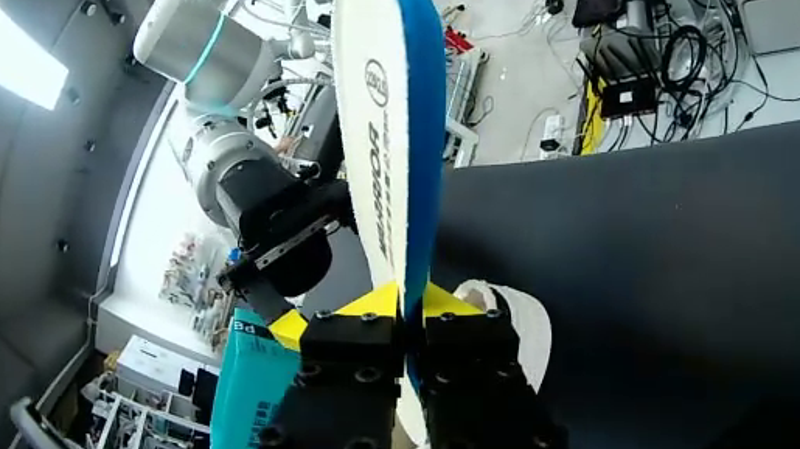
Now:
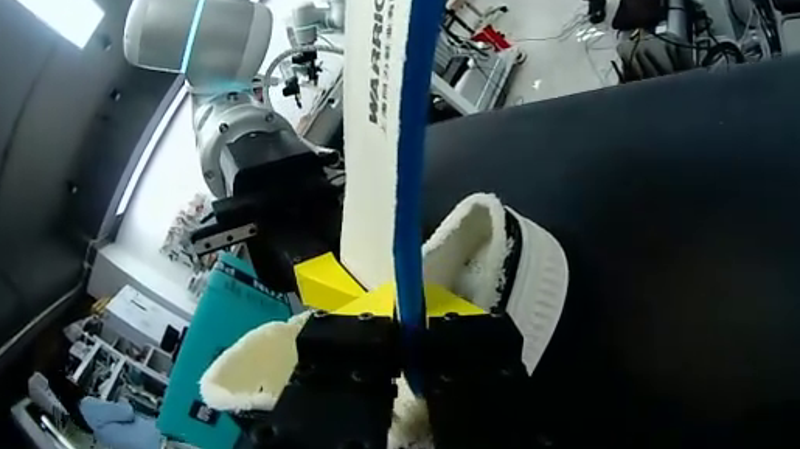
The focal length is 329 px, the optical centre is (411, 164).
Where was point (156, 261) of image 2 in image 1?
[157, 306]
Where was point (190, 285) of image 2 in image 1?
[194, 324]
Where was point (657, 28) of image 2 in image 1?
[618, 23]
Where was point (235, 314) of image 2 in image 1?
[266, 371]
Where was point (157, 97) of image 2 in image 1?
[132, 141]
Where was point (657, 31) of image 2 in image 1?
[618, 26]
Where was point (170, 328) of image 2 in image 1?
[184, 372]
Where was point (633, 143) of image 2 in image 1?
[600, 219]
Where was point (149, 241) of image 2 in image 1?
[147, 287]
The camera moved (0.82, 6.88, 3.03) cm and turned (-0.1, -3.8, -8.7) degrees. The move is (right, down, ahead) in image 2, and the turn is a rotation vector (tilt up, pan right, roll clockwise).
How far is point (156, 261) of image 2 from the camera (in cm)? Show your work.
In image 1: (157, 306)
Lens distortion: too large to triangulate
Depth ≈ 349.1 cm
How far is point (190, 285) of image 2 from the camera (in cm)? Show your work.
In image 1: (194, 324)
Lens distortion: too large to triangulate
Depth ≈ 364.2 cm
